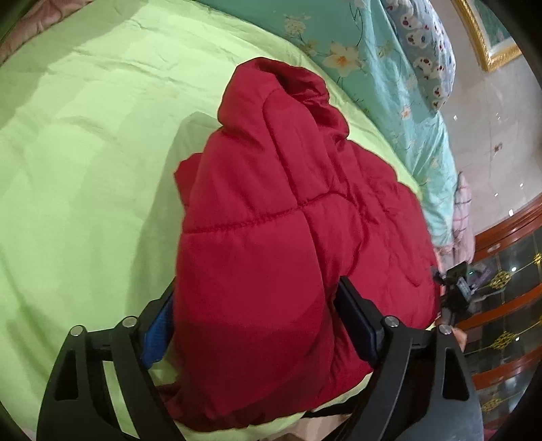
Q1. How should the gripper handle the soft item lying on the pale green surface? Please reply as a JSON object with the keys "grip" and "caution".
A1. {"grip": "pinch a fold of the fabric gently and lift slowly", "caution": "avoid snagging or tearing the material"}

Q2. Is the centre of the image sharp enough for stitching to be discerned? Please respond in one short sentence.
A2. Yes, the centre is sharp enough for seams and stitching to be discerned.

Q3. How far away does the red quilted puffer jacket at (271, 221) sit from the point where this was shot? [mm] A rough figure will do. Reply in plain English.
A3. I'd estimate 107 mm.

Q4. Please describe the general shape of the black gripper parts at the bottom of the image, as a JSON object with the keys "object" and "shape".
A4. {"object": "black gripper parts", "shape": "angular, elongated linkages with rounded joints"}

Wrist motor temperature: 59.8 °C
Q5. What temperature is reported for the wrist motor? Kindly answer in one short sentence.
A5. The wrist motor temperature is reported as 59.8 °C.

